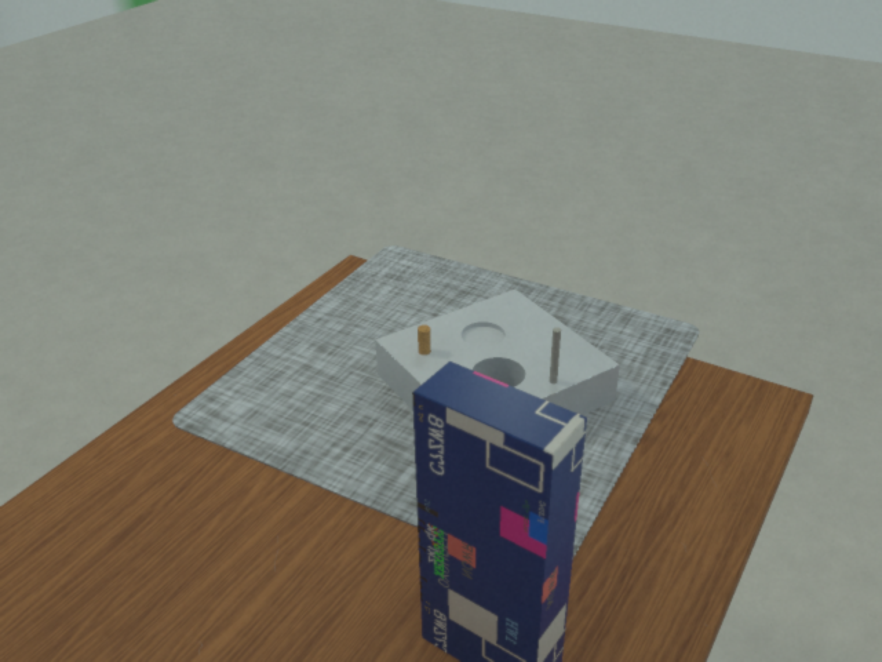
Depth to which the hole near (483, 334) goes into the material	6 millimeters
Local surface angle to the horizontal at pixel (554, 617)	90 degrees
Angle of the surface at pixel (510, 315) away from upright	90 degrees
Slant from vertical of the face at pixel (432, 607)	0 degrees
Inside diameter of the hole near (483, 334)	48 millimeters
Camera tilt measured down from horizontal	34 degrees
